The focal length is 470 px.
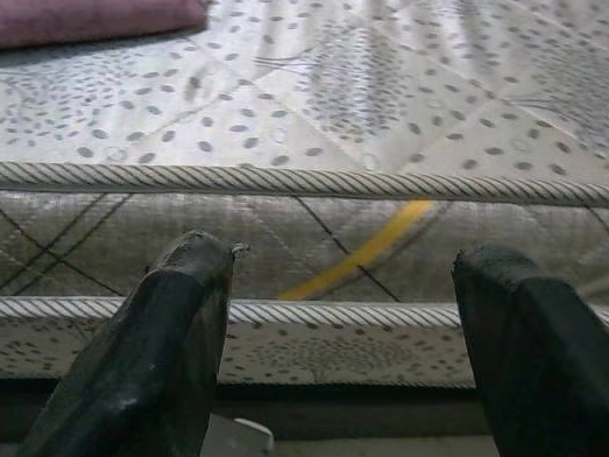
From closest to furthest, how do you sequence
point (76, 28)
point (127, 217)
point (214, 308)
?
1. point (214, 308)
2. point (127, 217)
3. point (76, 28)

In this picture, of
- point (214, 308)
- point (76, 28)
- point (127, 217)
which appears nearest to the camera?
point (214, 308)

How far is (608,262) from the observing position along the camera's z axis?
9.75 inches

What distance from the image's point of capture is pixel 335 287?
0.815 feet

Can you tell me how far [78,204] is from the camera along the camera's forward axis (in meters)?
0.220

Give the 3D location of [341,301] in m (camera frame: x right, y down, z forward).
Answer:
(0.020, 0.039, 0.256)

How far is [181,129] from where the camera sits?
241mm

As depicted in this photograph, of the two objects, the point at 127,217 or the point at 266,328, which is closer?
the point at 127,217

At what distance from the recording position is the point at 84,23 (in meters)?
0.259

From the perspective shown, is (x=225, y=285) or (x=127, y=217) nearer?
(x=225, y=285)

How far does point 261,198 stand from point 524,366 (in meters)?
0.170

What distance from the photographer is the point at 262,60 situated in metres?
0.278

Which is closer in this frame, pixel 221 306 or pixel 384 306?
pixel 221 306

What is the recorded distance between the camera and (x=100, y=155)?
228 mm

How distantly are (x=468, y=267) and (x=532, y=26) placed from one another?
0.987 feet

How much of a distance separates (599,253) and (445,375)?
14.8 centimetres

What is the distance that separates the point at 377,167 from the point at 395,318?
0.282ft

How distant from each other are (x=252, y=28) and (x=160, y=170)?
0.408ft

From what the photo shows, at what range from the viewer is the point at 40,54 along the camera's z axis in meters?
0.262

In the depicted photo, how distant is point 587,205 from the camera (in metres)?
0.238

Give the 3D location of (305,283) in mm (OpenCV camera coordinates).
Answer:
(0, 29, 247)

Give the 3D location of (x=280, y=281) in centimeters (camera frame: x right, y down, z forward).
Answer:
(-1.3, 2.7, 24.6)

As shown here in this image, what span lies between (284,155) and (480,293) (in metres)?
0.164
